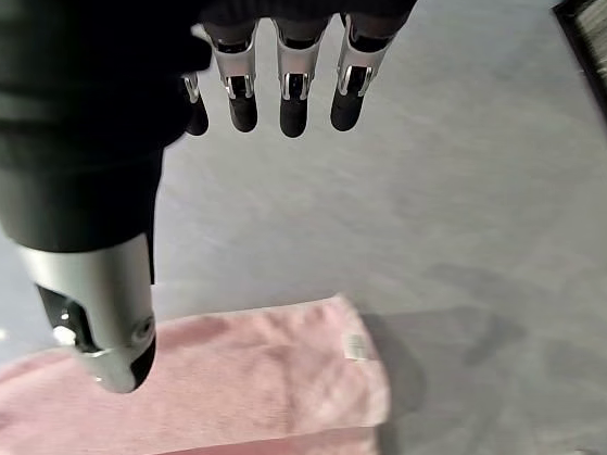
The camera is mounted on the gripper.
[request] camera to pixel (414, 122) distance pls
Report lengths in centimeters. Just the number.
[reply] 56.0
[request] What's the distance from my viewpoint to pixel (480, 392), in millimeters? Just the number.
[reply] 434
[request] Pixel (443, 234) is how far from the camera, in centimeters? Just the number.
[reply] 50.2
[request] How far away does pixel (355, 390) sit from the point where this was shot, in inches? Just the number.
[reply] 12.7
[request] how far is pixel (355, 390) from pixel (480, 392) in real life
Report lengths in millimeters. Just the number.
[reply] 209
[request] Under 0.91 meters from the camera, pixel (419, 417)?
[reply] yes
